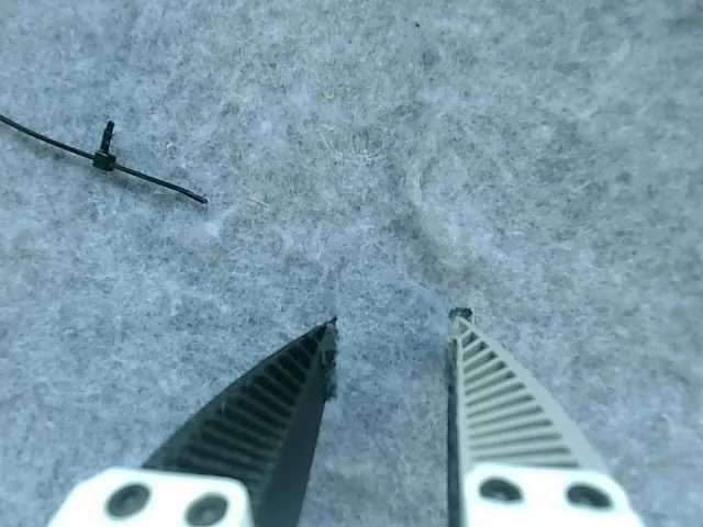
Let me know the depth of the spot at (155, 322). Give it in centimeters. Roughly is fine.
16 centimeters
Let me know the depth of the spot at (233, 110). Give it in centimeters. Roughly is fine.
16 centimeters
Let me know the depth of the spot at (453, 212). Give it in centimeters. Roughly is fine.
15 centimeters
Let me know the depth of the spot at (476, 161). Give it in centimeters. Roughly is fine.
15 centimeters
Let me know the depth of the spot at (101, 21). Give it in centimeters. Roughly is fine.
17 centimeters
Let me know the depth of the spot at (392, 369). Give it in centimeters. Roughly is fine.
15 centimeters
